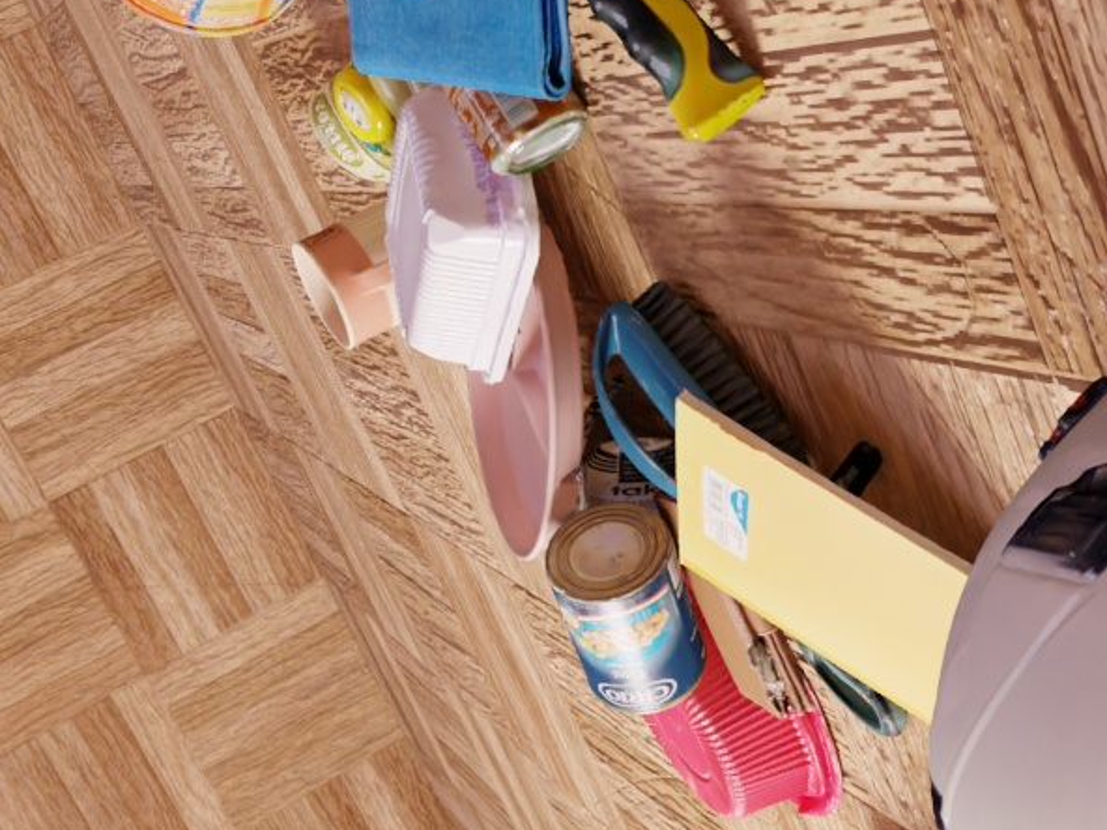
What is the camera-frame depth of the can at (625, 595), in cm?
99.8
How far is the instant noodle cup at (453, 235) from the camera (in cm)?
98.5
